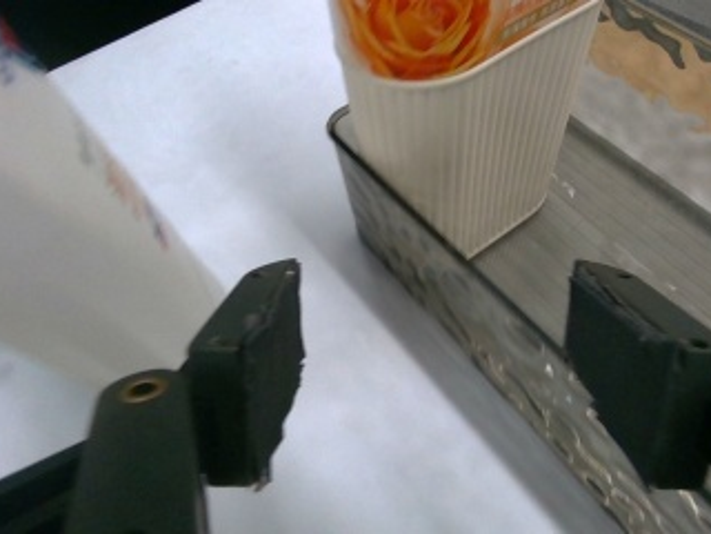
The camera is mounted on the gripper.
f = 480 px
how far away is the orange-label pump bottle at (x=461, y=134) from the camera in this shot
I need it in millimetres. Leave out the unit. 160
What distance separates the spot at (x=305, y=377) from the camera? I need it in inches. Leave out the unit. 8.8
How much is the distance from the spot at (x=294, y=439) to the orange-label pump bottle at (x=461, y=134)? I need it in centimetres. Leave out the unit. 14.2
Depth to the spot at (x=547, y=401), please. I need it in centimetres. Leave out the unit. 16.3
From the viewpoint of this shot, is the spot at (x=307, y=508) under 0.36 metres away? yes
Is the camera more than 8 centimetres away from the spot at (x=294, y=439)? yes
